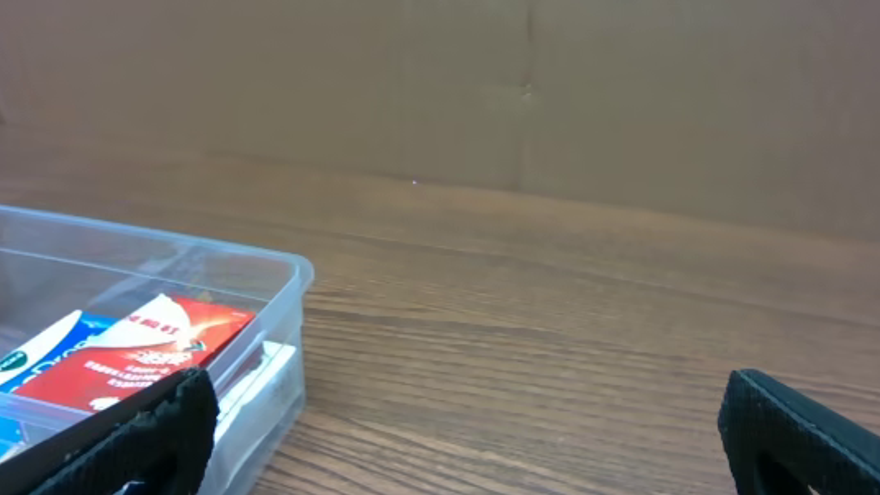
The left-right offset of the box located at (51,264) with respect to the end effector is 28.7 centimetres to the left.
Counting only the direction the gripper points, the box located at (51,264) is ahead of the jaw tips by 24.3 centimetres.
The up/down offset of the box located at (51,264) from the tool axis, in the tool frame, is 12.0 centimetres down.
